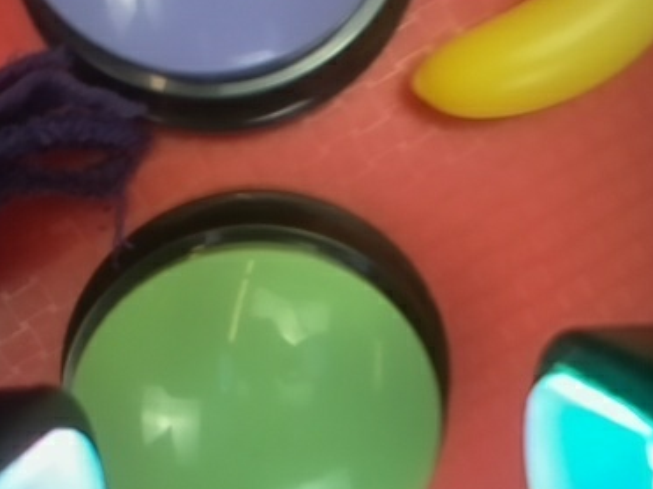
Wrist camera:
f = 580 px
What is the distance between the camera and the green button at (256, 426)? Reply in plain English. In this image, the depth of the green button at (256, 426) is roughly 10.6 cm.
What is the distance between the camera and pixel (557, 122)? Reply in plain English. In this image, the depth of pixel (557, 122) is roughly 13.6 cm.
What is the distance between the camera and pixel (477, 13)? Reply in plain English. In this image, the depth of pixel (477, 13) is roughly 13.0 cm.
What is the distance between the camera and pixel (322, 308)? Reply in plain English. In this image, the depth of pixel (322, 308) is roughly 10.5 cm.
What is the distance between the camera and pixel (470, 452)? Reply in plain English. In this image, the depth of pixel (470, 452) is roughly 14.7 cm.
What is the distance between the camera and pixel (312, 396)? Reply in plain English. In this image, the depth of pixel (312, 396) is roughly 10.7 cm.
